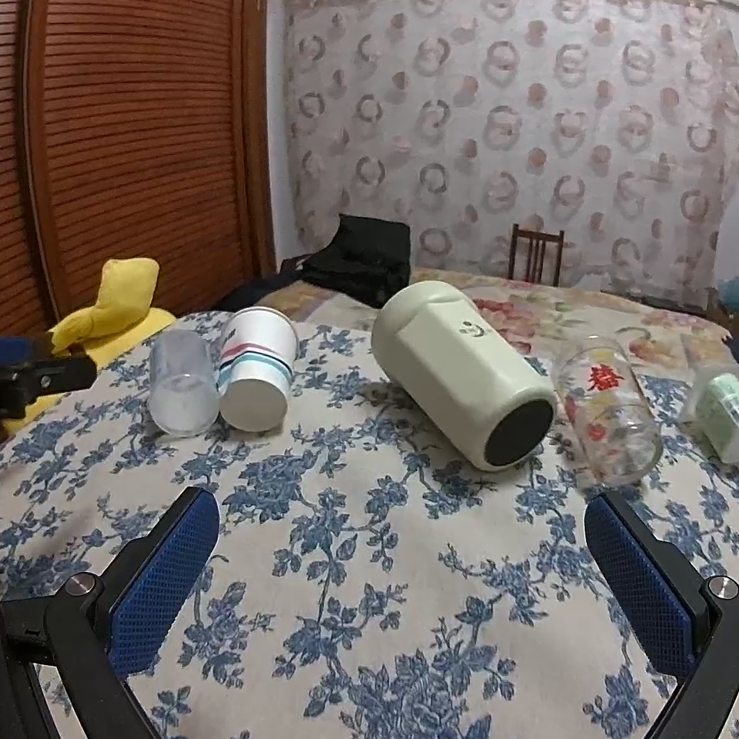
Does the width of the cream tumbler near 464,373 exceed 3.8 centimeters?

Yes.

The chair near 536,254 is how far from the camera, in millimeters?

1993

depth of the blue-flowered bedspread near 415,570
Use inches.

8.5

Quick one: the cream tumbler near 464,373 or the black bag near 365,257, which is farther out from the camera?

black bag

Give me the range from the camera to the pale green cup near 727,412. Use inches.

10.5

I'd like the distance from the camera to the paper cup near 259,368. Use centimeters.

30.1

